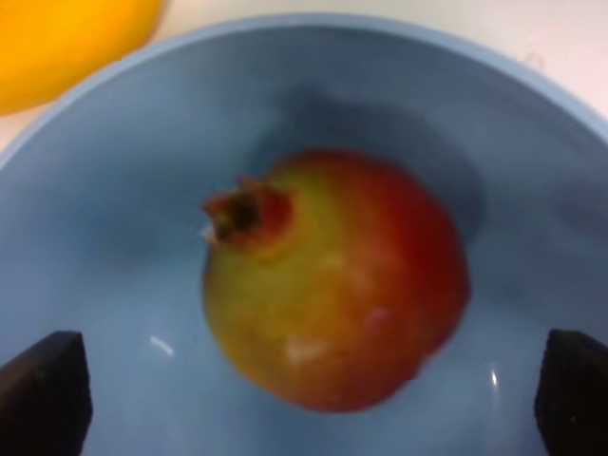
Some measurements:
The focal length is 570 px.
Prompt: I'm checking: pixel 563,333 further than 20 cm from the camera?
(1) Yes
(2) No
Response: (2)

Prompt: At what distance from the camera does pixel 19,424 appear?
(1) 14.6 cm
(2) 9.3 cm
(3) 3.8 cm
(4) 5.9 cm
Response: (2)

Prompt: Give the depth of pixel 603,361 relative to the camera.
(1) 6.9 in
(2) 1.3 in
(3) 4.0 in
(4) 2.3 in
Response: (3)

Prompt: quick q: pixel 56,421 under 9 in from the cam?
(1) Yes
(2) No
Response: (1)

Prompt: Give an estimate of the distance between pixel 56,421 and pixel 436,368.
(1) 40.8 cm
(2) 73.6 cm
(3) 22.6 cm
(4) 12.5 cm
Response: (4)

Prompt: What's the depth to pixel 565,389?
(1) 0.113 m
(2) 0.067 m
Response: (1)

